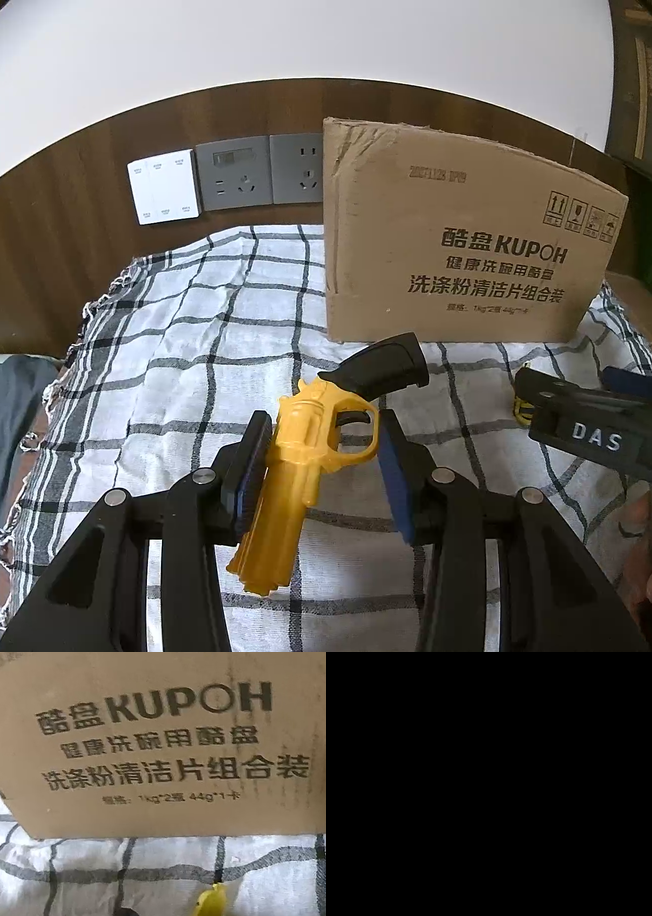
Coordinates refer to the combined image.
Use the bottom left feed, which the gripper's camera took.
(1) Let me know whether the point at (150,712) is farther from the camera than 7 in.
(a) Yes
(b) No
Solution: b
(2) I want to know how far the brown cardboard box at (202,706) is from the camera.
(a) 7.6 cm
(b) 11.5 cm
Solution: b
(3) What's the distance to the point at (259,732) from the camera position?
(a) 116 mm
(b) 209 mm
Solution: a
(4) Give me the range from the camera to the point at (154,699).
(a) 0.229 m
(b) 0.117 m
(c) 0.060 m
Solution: b
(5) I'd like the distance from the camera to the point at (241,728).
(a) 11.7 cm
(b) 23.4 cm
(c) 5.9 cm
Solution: a
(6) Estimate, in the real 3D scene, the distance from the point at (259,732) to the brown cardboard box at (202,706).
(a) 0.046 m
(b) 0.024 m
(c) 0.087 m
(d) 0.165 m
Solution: b
